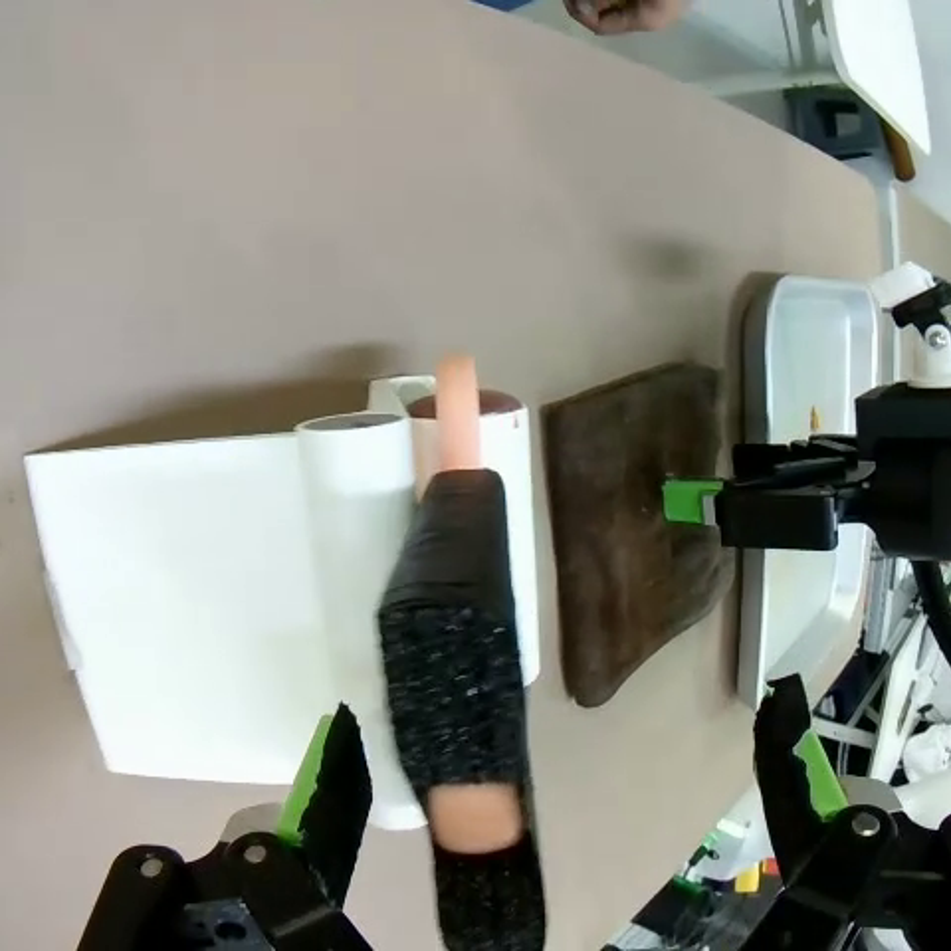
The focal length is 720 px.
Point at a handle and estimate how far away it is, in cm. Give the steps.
Location: (462, 674)
Edge pixels: (383, 665), (517, 651)
Apparent span = √((517 - 383)² + (665 - 651)²) = 135 px
Actual span ≈ 2.0 cm
Distance from the camera = focal length · actual span / apparent span = 720 · 2.0 / 135 = 10.7 cm
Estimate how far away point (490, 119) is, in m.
0.28
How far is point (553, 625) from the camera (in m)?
0.36
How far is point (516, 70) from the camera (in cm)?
28.7
